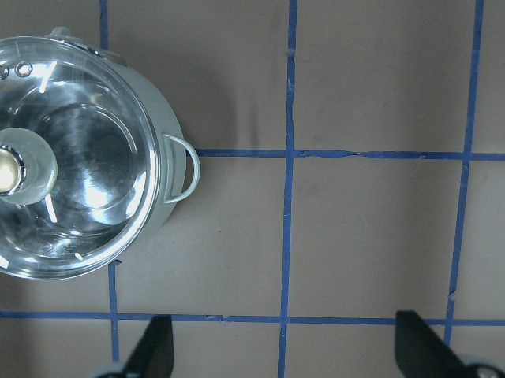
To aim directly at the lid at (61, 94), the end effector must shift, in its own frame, up.
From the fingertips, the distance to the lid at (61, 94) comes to 0.384 m.
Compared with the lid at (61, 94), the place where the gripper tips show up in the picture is lower.
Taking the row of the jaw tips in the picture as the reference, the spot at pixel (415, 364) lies below it.
